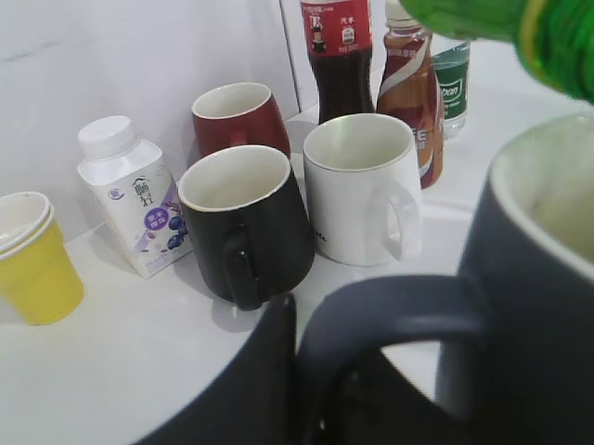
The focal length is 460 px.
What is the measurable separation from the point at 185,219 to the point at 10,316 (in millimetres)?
182

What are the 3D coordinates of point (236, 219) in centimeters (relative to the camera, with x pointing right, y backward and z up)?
(-4.0, -29.6, -0.8)

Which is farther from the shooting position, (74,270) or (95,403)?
(74,270)

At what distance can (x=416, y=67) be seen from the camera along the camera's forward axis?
371mm

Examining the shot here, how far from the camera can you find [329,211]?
0.334 m

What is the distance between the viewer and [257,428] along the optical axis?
0.209 ft

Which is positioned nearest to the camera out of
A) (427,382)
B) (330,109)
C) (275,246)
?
(427,382)

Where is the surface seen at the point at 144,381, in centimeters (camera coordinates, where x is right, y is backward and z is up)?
(-10.1, -30.4, -11.5)

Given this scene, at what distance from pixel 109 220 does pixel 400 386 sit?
32.5 centimetres

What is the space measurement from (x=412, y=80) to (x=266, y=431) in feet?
1.163

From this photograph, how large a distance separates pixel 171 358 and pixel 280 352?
0.254 metres

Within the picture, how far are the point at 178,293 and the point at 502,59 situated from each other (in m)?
0.516

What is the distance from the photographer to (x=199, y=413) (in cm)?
6.8

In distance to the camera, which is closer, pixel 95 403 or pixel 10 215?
pixel 95 403

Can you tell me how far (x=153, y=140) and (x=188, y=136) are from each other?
41mm

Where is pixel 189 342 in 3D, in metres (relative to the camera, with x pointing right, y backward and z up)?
(-0.076, -0.323, -0.096)

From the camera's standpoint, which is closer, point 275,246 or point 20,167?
point 275,246

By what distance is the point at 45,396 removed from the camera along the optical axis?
0.307m

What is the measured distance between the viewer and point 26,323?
0.365 metres

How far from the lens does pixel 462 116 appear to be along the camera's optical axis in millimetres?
476

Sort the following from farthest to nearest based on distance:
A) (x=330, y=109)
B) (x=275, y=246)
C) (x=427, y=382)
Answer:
(x=330, y=109) > (x=275, y=246) > (x=427, y=382)

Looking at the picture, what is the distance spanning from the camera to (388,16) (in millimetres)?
366

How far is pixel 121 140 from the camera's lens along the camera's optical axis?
1.117 ft
